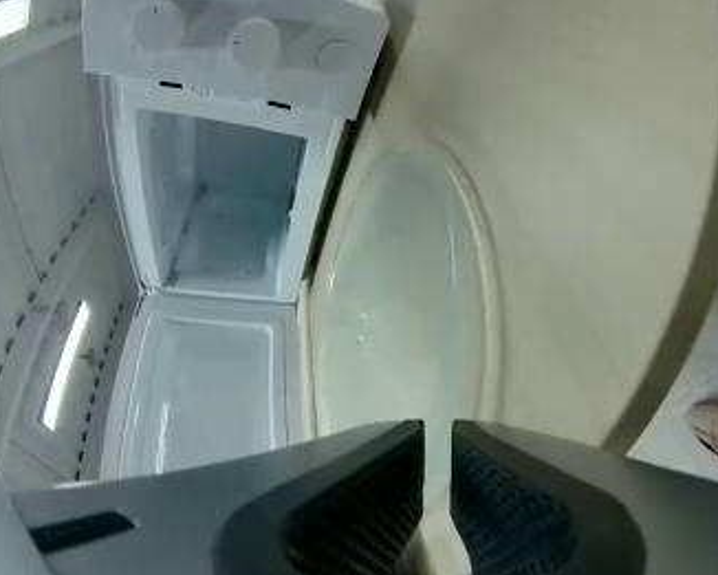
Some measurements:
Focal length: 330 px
Query: Compute the norm of the vector from point (287,331) to point (335,131). Answer in centimetres.
Result: 30 cm
Query: Which one's further back, point (287,331) or point (335,131)?
Result: point (287,331)
Query: distance from point (223,197) to point (258,120)? Answer in centimetres.
Result: 38 cm
Query: Quick one: point (371,45) or point (201,419), which is farther out from the camera?
Result: point (201,419)
Query: distance camera point (223,197)
Answer in centimetres.
Result: 65 cm
Query: Which is nearer to the camera, would you say: point (205,305) or point (258,120)?
Result: point (258,120)
Query: Quick check: how far is point (205,305) from point (371,45)? Answer in centimetres.
Result: 42 cm
